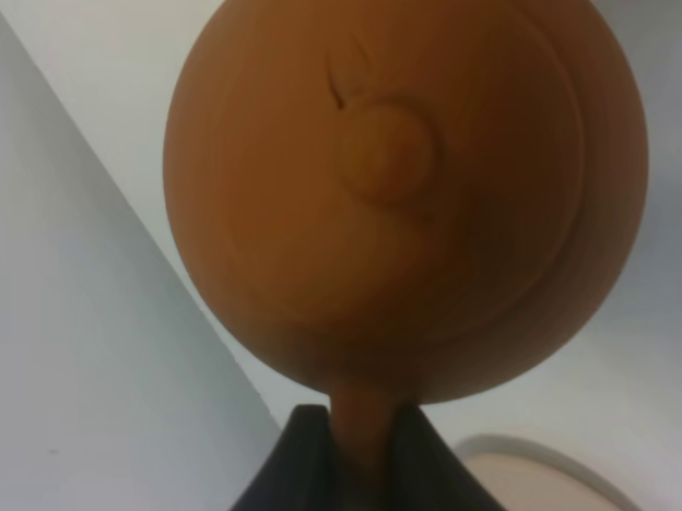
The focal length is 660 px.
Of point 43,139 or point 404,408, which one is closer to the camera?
point 404,408

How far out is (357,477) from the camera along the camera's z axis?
0.338 ft

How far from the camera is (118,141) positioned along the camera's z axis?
380 millimetres

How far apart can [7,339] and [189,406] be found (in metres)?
0.113

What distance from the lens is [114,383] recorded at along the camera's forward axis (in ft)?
1.348

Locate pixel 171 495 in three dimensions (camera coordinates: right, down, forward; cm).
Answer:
(-10.3, 14.6, 40.6)

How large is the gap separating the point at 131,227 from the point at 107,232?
15 mm

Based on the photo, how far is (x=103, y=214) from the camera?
0.419 metres

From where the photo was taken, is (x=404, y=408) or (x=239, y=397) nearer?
(x=404, y=408)

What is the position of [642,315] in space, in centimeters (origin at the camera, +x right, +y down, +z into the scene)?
(9.6, 1.9, 21.3)

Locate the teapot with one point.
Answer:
(406, 181)

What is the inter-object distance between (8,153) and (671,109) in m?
0.360

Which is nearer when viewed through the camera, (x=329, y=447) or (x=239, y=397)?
(x=329, y=447)

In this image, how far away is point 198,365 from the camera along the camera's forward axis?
0.432m

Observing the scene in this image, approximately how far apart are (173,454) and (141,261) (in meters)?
0.122

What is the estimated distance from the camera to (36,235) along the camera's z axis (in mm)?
402

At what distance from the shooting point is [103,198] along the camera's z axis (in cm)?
41.9

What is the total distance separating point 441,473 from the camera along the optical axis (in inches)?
3.66
